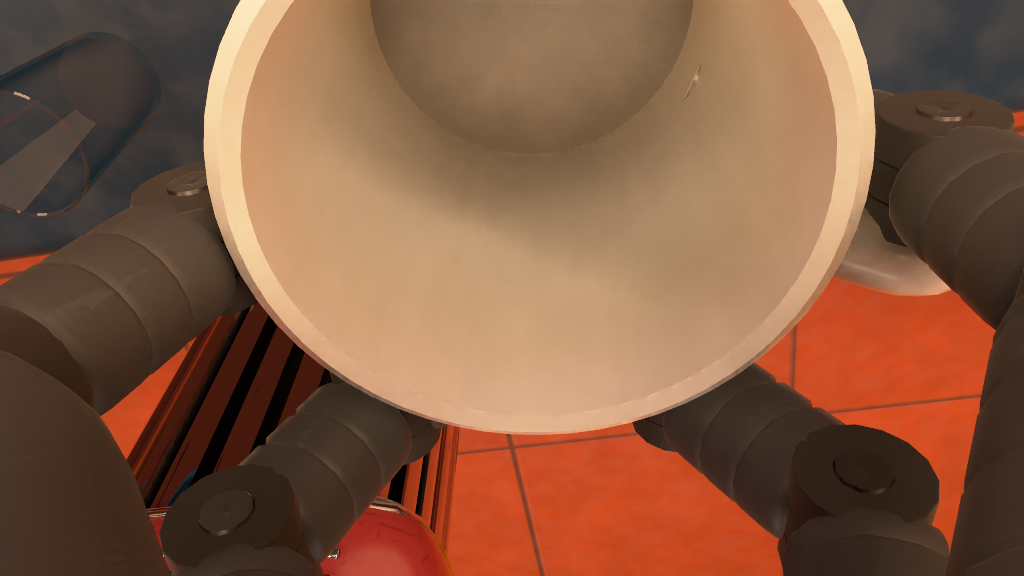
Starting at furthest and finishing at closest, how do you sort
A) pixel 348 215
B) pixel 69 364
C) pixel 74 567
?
pixel 348 215 → pixel 69 364 → pixel 74 567

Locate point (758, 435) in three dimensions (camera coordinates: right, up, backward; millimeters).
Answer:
(34, -20, -107)

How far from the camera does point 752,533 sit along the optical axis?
1869mm

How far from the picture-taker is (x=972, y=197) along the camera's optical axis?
8.6cm

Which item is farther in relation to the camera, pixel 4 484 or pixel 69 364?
pixel 69 364

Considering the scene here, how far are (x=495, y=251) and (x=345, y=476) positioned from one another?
50 millimetres

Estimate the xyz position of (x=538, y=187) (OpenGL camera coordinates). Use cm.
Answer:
(0.6, 2.1, -16.2)

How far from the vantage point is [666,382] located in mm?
108

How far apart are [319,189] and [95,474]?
61mm

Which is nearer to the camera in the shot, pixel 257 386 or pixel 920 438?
pixel 257 386

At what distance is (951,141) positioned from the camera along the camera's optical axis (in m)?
0.093

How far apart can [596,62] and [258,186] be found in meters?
0.089

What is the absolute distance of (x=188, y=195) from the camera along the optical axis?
10.0cm

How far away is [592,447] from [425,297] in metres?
1.636

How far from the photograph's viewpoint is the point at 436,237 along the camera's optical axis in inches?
5.46

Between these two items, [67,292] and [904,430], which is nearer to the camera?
[67,292]

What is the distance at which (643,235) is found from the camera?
0.445 ft

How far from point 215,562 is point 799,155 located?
8.9 centimetres

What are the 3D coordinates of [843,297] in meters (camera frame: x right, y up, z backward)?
(0.629, -0.018, -1.476)

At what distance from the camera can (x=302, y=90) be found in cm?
11.1

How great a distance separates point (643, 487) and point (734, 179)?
1749mm

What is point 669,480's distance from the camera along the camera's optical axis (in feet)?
5.802

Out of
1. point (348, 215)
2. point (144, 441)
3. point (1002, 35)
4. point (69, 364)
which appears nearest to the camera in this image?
point (69, 364)
